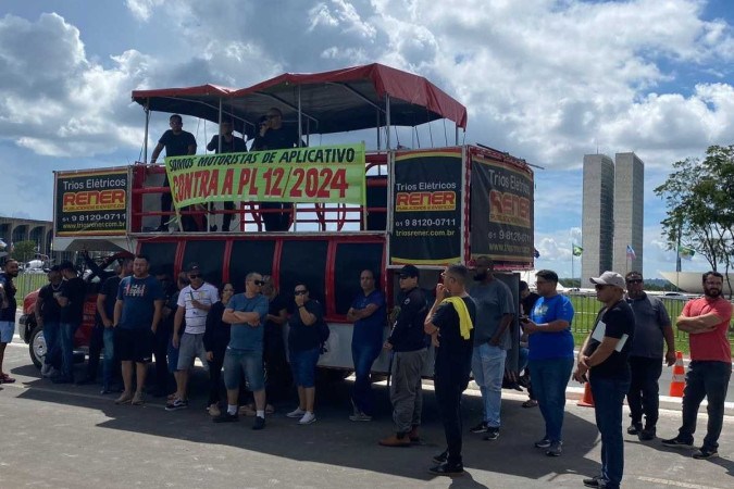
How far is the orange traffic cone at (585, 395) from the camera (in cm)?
977.3
